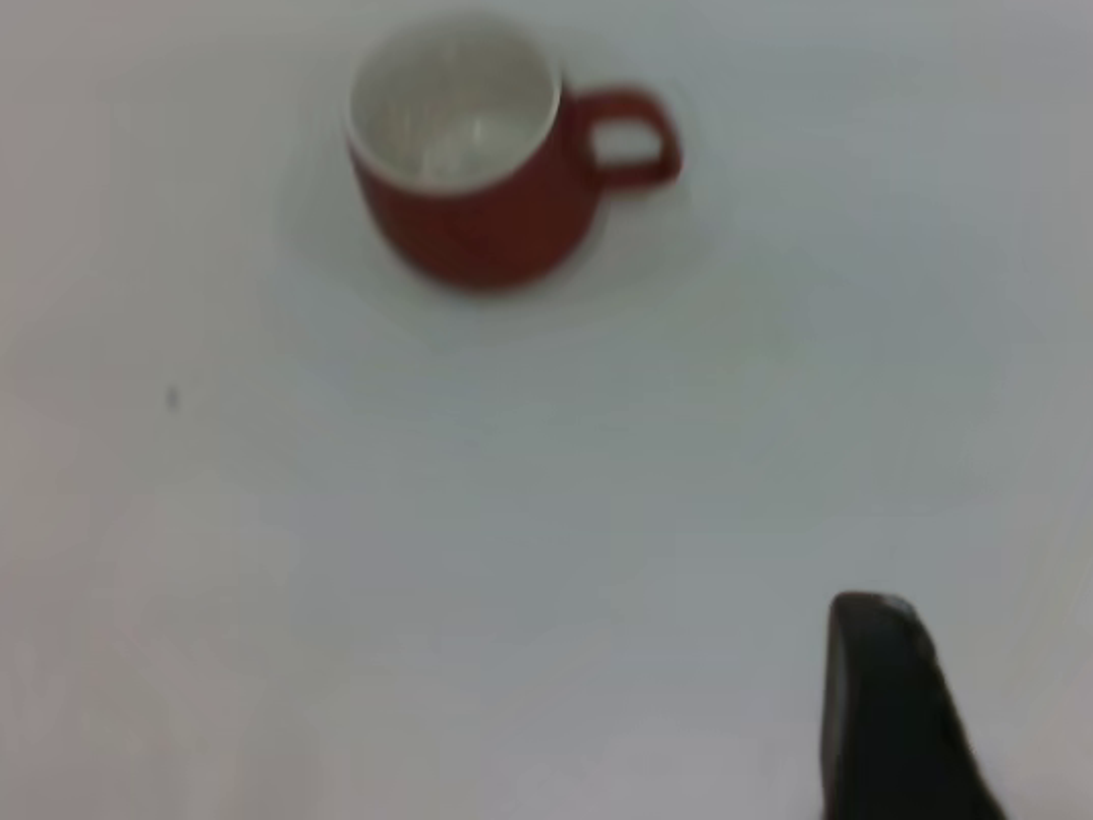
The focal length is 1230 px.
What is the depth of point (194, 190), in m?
0.53
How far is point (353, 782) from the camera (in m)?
0.44
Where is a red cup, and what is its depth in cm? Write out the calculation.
Location: (509, 198)
Edges: (417, 27), (576, 244)
Apparent size = √((576 - 417)² + (244 - 27)²) = 269 px
Actual size ≈ 9.9 cm
Distance from the camera = focal length × actual size / apparent size = 1230 × 9.9 / 269 = 45.3 cm
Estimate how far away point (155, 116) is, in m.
0.55
